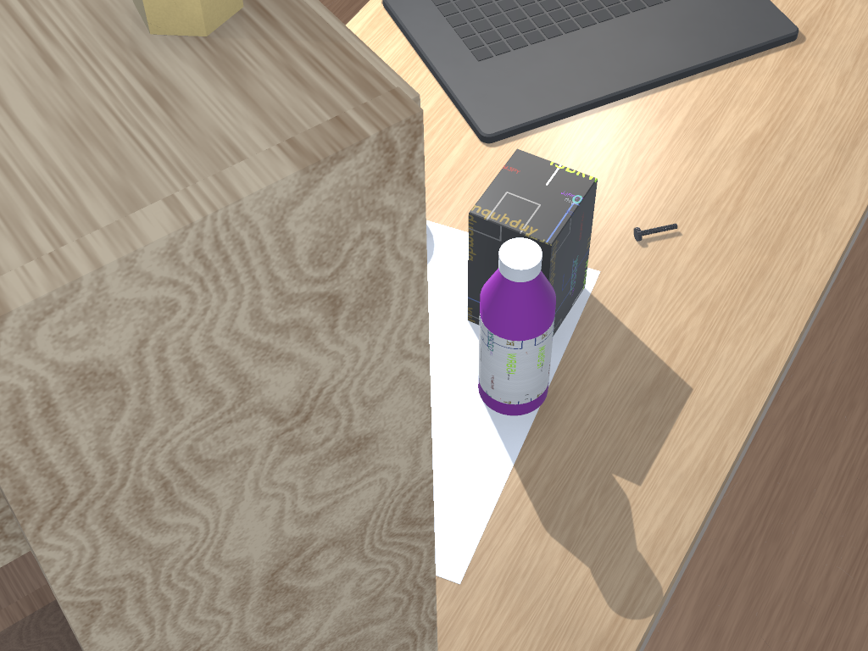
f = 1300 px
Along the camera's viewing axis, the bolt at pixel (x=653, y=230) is 111.5 centimetres out.
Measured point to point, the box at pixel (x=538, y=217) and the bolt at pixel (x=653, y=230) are 18.9 centimetres apart.
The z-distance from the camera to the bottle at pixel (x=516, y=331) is 92.4 centimetres.
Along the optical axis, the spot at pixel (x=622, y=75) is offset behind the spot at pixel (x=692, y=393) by 22.0 centimetres.
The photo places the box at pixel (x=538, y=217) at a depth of 96.2 centimetres.
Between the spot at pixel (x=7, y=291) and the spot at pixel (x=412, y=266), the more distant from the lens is the spot at pixel (x=412, y=266).
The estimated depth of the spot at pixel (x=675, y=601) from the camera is 188.8 centimetres.
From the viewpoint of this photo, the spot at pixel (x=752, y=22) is 128.4 centimetres away.
